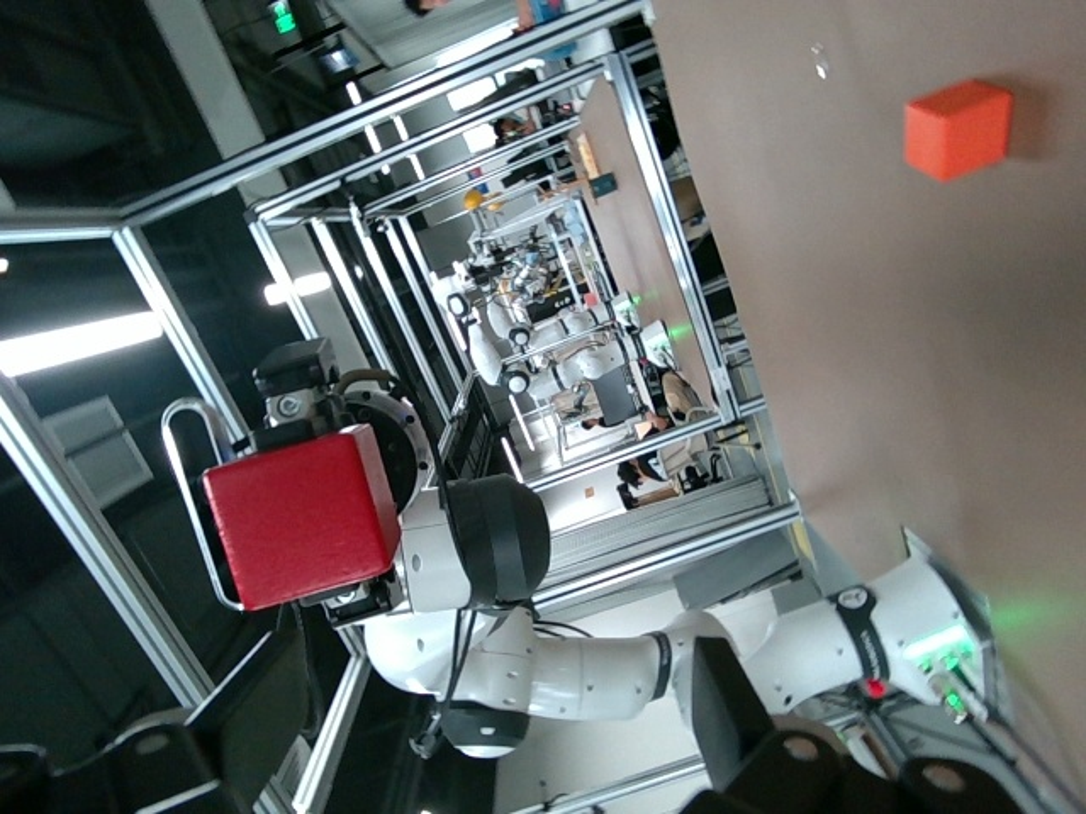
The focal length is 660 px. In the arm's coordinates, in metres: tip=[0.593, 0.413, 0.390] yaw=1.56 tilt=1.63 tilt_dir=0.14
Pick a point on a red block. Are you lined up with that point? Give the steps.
Red block: at (304, 516)
Going straight down, the gripper lands: right of the image
Error right in the image ≈ -0.016 m
Error up in the image ≈ -0.118 m
Image right, in the arm's axes = (cos(yaw), sin(yaw)) = (cos(1.56), sin(1.56)) = (0.011, 1.000)
Image up, in the arm's axes = (-sin(yaw), cos(yaw)) = (-1.000, 0.011)
Move = error right * image right + error up * image up = -0.016 * (0.011, 1.000) + (-0.118) * (-1.000, 0.011) = (0.118, -0.017) m
New position = tip + move = (0.593, 0.413) + (0.118, -0.017) = (0.711, 0.396) m
Length of the move = sqrt(0.118^2 + (-0.017)^2) = 0.119 m
Lined up (within 0.02 m)? 0.119 >= 0.02, so no
